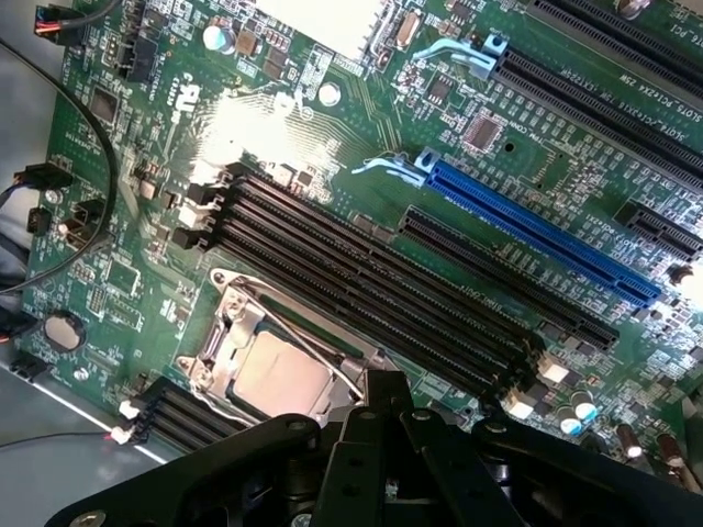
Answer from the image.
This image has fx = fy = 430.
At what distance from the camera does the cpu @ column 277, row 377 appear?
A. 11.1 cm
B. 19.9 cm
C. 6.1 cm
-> B.
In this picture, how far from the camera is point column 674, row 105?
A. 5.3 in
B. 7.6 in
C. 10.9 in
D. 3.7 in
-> A.
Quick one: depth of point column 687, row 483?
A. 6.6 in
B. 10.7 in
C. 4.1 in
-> A.
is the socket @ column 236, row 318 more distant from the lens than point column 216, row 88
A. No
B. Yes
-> B.
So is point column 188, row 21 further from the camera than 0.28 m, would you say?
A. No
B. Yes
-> A.
